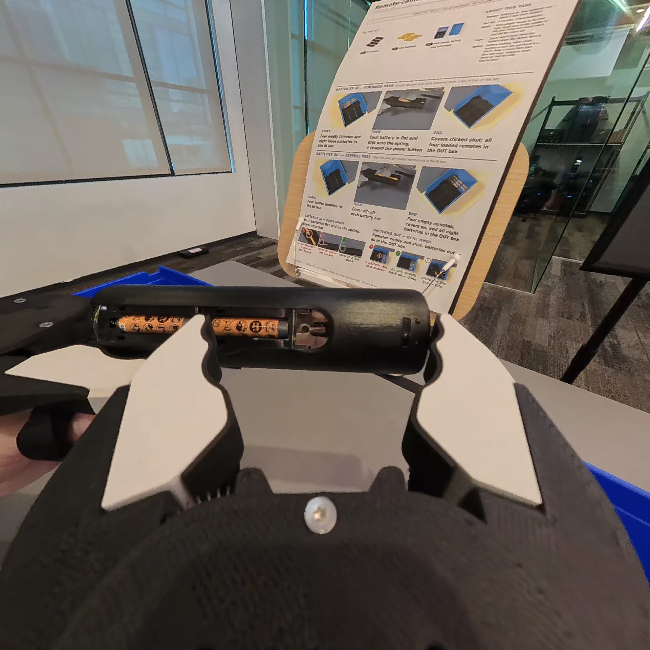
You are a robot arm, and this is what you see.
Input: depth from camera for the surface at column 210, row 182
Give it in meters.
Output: Approximately 2.988m
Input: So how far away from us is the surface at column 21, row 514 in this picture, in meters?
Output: Approximately 0.283m
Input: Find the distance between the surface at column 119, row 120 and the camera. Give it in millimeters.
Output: Approximately 2270mm
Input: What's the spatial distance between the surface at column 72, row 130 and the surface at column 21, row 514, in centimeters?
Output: Approximately 293.0cm
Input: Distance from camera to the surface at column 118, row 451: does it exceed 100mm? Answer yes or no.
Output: No
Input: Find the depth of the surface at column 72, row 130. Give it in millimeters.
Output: Approximately 2073mm
